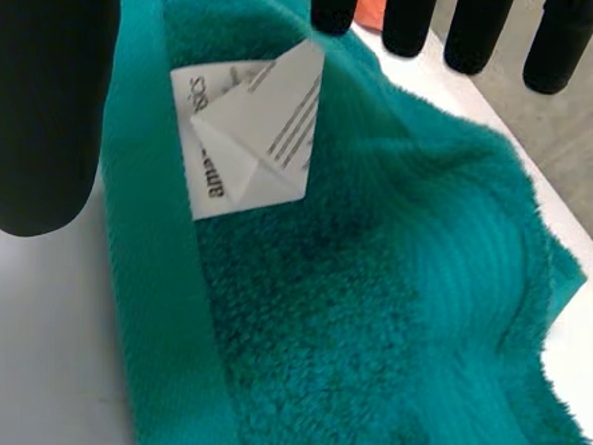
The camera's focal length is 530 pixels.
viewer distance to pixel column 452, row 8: 707 millimeters
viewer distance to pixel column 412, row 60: 513 millimeters
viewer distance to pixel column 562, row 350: 309 millimeters
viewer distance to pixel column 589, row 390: 300 millimeters
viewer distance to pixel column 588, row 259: 516 millimeters
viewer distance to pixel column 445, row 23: 714 millimeters
